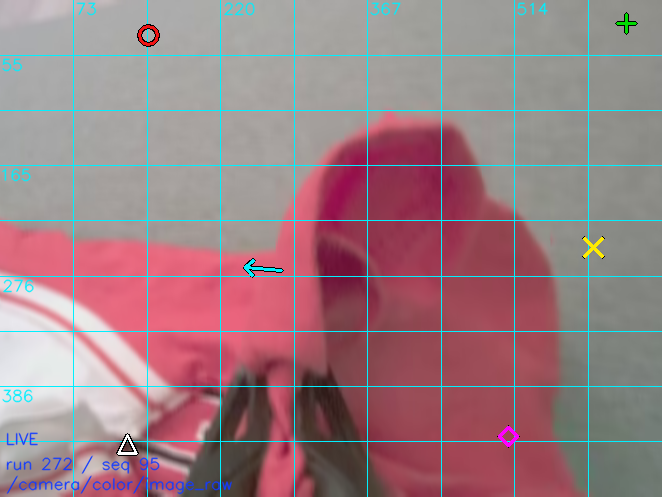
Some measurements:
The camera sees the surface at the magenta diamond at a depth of 13.1 centimeters.
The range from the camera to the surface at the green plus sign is 27.0 centimeters.
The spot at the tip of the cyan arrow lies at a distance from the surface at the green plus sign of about 20.8 centimeters.
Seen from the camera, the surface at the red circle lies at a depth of 39.2 centimeters.
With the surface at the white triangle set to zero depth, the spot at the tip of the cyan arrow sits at 3.2 centimeters.
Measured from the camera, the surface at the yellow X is 20.8 centimeters away.
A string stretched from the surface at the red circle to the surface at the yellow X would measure 33.0 centimeters.
